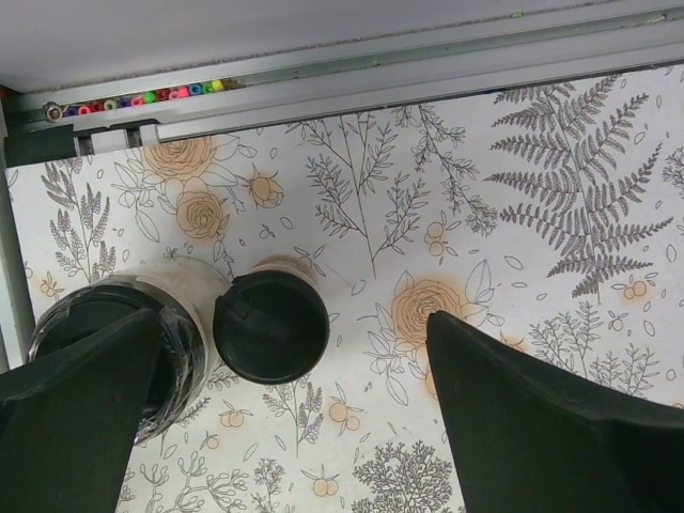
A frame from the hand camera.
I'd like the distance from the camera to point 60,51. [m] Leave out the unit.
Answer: 0.234
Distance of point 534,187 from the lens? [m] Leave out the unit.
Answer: 0.271
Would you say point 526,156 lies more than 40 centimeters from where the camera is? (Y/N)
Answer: N
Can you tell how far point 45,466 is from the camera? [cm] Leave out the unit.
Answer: 7.8
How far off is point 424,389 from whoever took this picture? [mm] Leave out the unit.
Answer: 273
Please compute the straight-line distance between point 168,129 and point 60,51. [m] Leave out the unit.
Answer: 0.067
